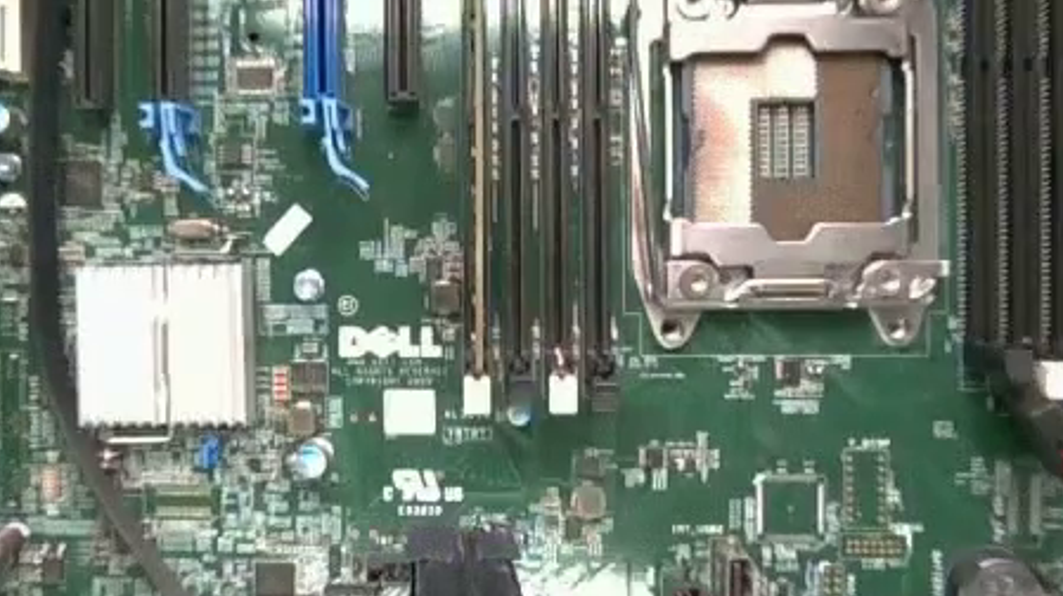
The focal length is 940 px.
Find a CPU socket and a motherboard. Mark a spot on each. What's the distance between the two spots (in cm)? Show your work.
CPU socket: at (782, 107), depth ≈ 23.3 cm
Motherboard: at (557, 164), depth ≈ 23.7 cm
Difference across the image ≈ 5.8 cm
Depth difference = 23.7 - 23.3 = 0.4 cm
Distance = √(difference across the image² + depth difference²) = √(5.8² + 0.4²) = 5.8 cm
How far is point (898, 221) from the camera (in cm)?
22.9
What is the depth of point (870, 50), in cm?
23.0
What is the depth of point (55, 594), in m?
0.250
